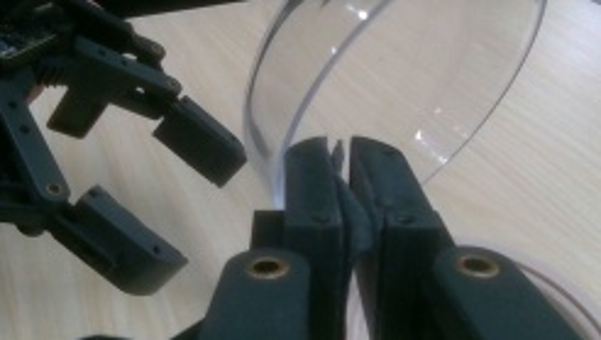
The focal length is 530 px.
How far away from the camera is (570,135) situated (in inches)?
14.72

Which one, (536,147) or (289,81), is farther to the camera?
(536,147)

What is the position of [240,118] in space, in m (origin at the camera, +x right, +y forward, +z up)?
(-0.040, 0.357, 0.035)

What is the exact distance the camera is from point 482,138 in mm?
364

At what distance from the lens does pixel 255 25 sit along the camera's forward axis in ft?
1.517

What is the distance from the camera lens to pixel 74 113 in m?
0.221

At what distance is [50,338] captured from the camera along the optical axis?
0.225 meters

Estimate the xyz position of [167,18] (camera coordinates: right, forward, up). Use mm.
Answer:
(-117, 459, 134)

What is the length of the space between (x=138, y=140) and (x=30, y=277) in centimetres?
10.9

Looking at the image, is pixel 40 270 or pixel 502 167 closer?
pixel 40 270

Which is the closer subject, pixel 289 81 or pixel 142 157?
pixel 289 81

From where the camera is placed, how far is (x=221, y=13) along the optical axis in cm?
47.7

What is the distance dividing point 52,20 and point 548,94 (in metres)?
0.360

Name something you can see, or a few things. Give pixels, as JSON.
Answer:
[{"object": "clear lid", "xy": [397, 45]}]

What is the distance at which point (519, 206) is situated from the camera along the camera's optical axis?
31.4cm

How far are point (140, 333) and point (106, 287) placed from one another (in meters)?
0.031

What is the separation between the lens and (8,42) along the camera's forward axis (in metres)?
0.175

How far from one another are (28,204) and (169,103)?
0.083 metres
